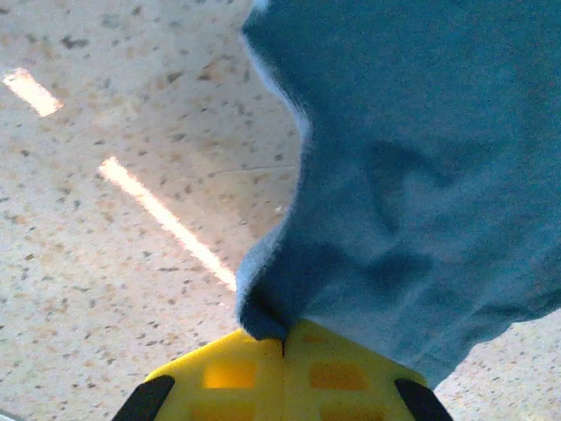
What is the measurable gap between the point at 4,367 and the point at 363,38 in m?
0.181

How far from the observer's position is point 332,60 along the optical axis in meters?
0.102

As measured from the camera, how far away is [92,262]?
0.124 meters

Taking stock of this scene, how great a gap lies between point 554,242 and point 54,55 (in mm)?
193

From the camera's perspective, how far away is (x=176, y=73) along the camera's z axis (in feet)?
0.327

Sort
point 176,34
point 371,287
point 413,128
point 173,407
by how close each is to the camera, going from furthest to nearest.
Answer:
point 371,287 > point 413,128 > point 176,34 > point 173,407

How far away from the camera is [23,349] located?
137mm

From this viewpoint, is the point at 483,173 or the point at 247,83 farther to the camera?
the point at 483,173

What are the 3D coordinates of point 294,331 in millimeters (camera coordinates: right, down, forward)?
(3, 28, 82)

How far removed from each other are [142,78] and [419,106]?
8.6 centimetres

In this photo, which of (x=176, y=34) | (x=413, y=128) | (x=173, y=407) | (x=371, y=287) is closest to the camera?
(x=173, y=407)

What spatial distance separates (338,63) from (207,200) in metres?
0.060

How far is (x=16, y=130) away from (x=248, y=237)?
78 mm

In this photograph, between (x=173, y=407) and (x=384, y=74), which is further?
(x=384, y=74)

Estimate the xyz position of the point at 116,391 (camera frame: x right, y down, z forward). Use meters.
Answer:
(-0.074, 0.082, 0.157)

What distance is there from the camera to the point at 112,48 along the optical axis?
9.4 centimetres

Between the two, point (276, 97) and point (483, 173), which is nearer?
point (276, 97)

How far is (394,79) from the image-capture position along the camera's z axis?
0.108 meters

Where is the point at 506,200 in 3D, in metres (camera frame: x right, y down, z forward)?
(0.089, -0.004, 0.137)

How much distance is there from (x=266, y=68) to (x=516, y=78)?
8.3 centimetres

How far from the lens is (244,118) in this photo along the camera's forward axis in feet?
0.357

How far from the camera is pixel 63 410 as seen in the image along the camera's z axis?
6.20 inches

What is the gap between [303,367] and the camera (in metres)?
0.067
